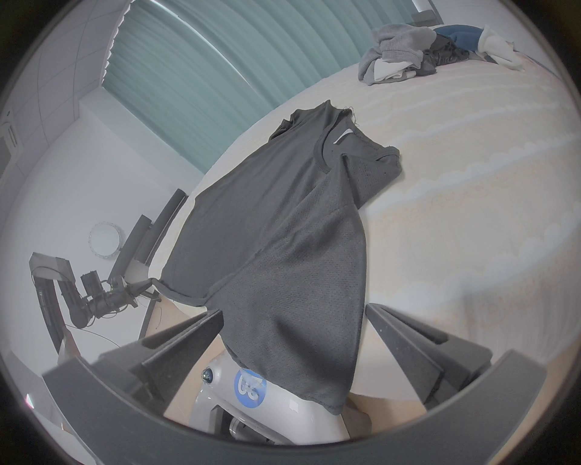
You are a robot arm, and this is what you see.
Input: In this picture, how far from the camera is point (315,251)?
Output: Roughly 5.0 inches.
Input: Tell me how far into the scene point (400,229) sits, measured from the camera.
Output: Roughly 3.8 inches.
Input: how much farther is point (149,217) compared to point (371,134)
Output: Roughly 62.0 inches.
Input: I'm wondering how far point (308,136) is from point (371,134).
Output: Roughly 5.3 inches.
